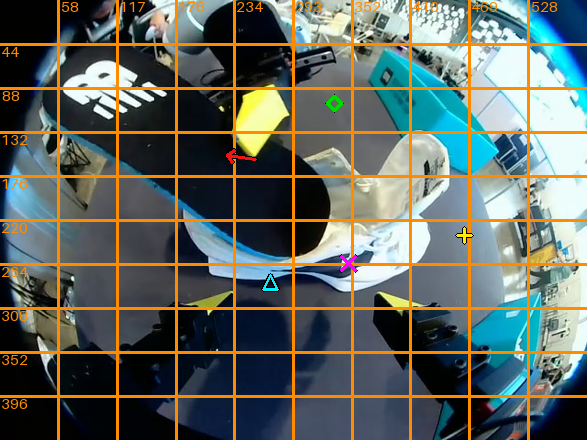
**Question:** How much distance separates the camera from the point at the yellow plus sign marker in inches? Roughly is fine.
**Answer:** 13 in.

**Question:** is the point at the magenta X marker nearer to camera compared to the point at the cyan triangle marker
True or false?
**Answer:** True.

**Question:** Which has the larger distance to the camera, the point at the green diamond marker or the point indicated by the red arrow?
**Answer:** The point at the green diamond marker.

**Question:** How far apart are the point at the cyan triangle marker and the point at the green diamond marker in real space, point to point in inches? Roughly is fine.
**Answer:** 16 in.

